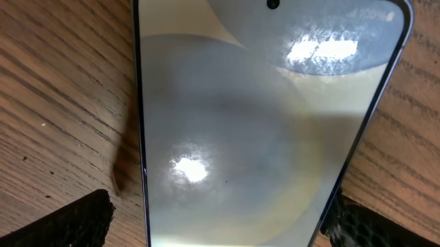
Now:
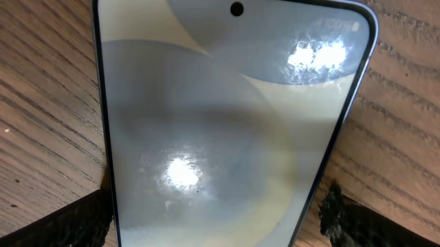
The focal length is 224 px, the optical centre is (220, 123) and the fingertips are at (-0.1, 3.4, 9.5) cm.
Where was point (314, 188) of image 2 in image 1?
[338, 177]
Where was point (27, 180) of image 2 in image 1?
[61, 172]
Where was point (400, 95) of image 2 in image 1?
[428, 82]
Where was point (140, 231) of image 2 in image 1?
[165, 219]
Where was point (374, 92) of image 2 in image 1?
[401, 81]
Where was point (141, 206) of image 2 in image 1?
[168, 196]
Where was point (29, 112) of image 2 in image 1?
[65, 107]
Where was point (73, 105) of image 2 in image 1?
[106, 99]
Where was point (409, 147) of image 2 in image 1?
[435, 135]
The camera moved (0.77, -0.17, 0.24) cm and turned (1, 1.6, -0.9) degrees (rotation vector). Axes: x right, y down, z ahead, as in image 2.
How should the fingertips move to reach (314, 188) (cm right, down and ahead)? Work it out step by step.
Same point in image 1: (338, 177)
Lens distortion: small
Without the rotation = (338, 177) rotated by (-1, -1.6, 0.9) degrees = (330, 182)
Shift in x = 330 - 314 = 16 px
Pixels from centre = 330 - 220 = 110 px
Depth = (focal length × move right - pixels from centre × move ahead) / shift = (224 × 0.77 - 110 × 0.24) / 16 = (172.48 - 26.4) / 16 = 146.08 / 16 = 9.1 cm
Right of the camera = (x - centre x) × depth / focal length = (314 - 220) × 9.1 / 224 = 3.8 cm
Down from the camera = (y - centre y) × depth / focal length = (188 - 123) × 9.1 / 224 = 2.6 cm
From the fingertips = (right, down, depth) - fingertips = (3.8, 2.6, 9.1) - (-0.1, 3.4, 9.5) = (3.9, -0.8, -0.4) cm
Between the fingers? maybe
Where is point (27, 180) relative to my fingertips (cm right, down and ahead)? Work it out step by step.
Same point in image 1: (61, 172)
Lens distortion: small
Without the rotation = (61, 172) rotated by (-1, -1.6, 0.9) degrees = (50, 175)
Shift in x = 50 - 27 = 23 px
Pixels from centre = 50 - 220 = -170 px
Depth = (focal length × move right - pixels from centre × move ahead) / shift = (224 × 0.77 - (-170) × 0.24) / 23 = (172.48 - (-40.8)) / 23 = 213.28 / 23 = 9.3 cm
Right of the camera = (x - centre x) × depth / focal length = (27 - 220) × 9.3 / 224 = -8.0 cm
Down from the camera = (y - centre y) × depth / focal length = (180 - 123) × 9.3 / 224 = 2.4 cm
From the fingertips = (right, down, depth) - fingertips = (-8.0, 2.4, 9.3) - (-0.1, 3.4, 9.5) = (-7.9, -1.0, -0.2) cm
Between the fingers? no
